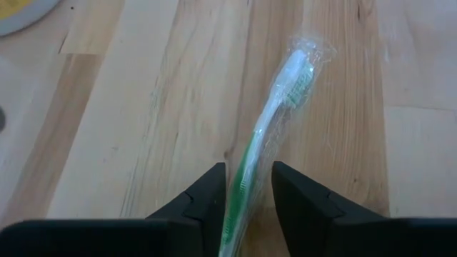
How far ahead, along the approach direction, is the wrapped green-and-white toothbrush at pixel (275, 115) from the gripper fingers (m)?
Around 0.027 meters forward.

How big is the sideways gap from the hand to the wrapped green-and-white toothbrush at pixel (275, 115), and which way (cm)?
Estimate: 1.5 centimeters to the right.

